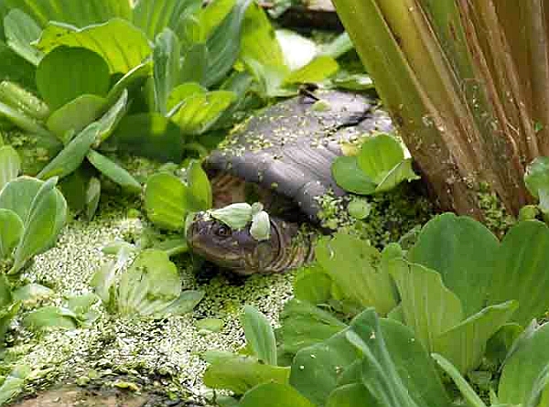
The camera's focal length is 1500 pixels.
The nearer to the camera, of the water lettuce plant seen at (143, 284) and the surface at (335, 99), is the water lettuce plant seen at (143, 284).
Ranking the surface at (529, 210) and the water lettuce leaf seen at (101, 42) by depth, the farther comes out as the water lettuce leaf seen at (101, 42).
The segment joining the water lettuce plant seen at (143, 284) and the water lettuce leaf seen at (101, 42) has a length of 22 cm.
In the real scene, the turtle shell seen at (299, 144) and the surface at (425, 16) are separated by 17 cm, point to point.
